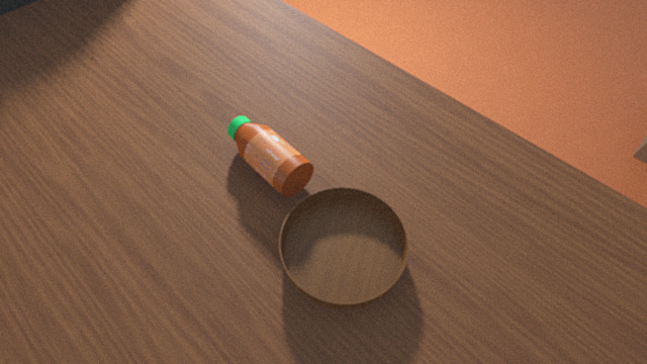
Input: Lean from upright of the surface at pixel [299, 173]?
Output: Approx. 0 deg
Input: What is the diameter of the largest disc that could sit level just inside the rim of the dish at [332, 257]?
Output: Approx. 12.3 cm
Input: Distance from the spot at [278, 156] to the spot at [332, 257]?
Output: Approx. 12.0 cm
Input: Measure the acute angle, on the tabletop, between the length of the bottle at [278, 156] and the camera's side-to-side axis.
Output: Approx. 46 deg
